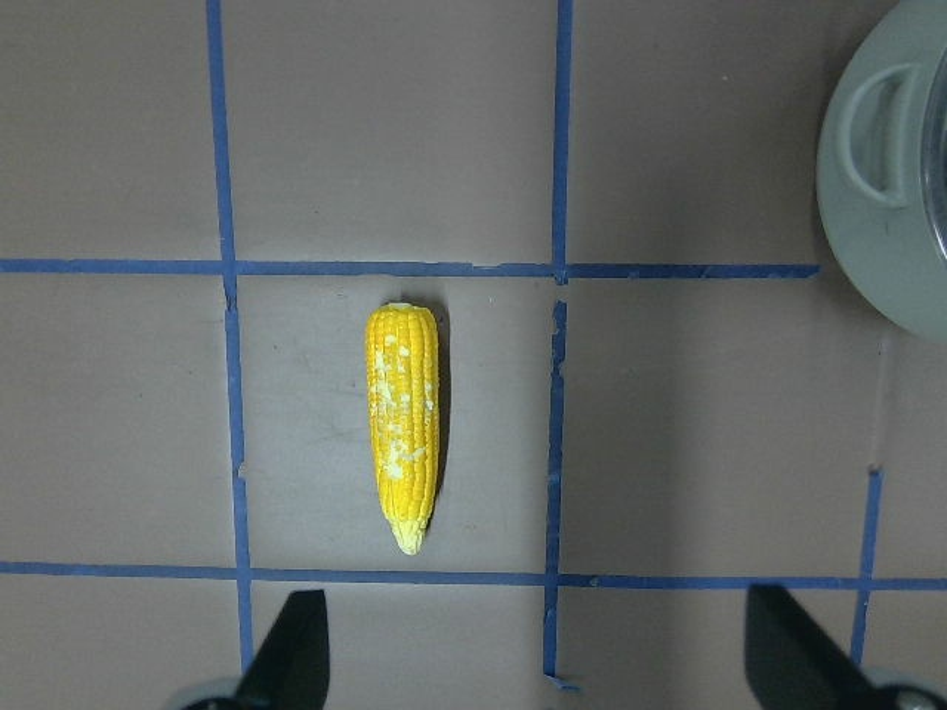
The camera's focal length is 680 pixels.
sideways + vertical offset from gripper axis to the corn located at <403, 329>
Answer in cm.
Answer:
left 6.3 centimeters / up 4.4 centimeters
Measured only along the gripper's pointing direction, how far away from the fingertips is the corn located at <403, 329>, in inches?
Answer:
12.3 inches
